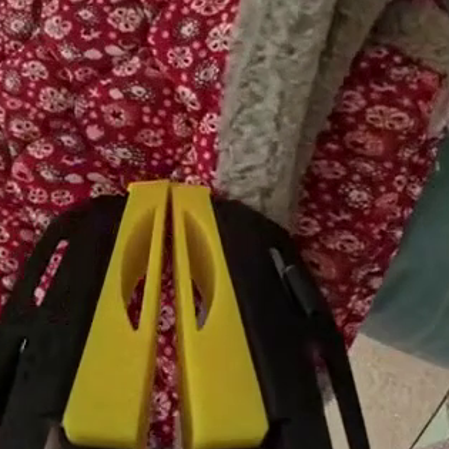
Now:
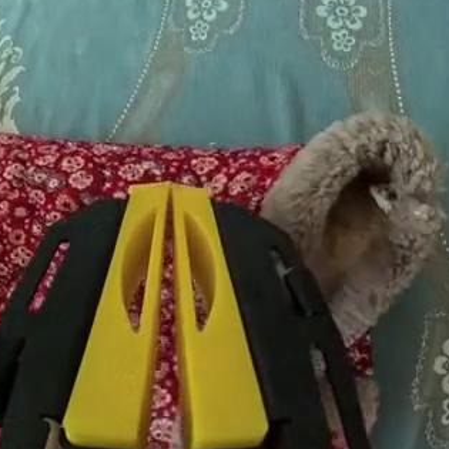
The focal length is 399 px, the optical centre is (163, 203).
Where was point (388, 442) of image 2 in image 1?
out of view
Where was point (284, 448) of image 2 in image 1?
on the gripper
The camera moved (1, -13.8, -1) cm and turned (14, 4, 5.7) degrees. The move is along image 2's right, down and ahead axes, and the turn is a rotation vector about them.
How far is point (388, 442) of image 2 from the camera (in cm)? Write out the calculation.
In image 1: out of view, so can't triangulate
Estimated depth ≈ 18.3 cm
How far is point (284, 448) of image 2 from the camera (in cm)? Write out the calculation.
In image 1: it moves with the camera, so can't triangulate
Estimated depth ≈ 5.8 cm
